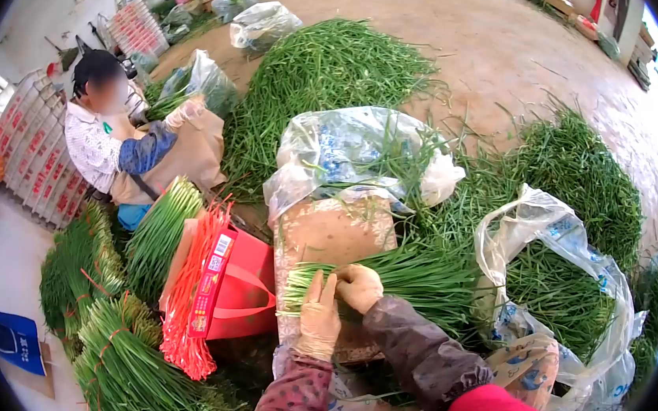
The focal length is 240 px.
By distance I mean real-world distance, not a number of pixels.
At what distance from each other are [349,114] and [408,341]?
2.321 ft

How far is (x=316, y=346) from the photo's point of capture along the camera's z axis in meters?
0.363

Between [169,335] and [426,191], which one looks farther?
[426,191]

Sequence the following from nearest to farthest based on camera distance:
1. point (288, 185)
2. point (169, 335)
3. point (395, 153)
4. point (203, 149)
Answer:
point (169, 335)
point (288, 185)
point (395, 153)
point (203, 149)

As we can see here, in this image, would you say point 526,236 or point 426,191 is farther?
point 426,191

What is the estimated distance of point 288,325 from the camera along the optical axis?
54.9cm

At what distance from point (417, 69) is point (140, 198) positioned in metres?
1.532

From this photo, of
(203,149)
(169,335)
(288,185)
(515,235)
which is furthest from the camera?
(203,149)

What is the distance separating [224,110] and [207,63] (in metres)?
0.317

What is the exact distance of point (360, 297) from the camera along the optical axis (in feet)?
1.367

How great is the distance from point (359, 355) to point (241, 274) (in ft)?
1.106

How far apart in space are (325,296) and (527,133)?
1.224 meters

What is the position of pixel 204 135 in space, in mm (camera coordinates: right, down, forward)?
(-549, -307, 937)

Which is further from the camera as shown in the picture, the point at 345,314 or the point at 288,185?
the point at 288,185

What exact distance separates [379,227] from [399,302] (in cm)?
23.4

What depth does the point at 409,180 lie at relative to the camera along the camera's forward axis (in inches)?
27.69

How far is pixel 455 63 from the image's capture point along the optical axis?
1.133m

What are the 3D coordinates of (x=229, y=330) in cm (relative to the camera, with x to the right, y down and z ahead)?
(-24.9, 31.7, 51.7)

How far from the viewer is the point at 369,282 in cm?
43.0

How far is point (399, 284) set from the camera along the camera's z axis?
0.479m

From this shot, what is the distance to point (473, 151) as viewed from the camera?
2.980 ft

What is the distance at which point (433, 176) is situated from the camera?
0.650 metres

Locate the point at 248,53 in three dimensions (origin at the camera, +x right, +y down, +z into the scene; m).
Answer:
(-0.669, -1.254, 1.636)
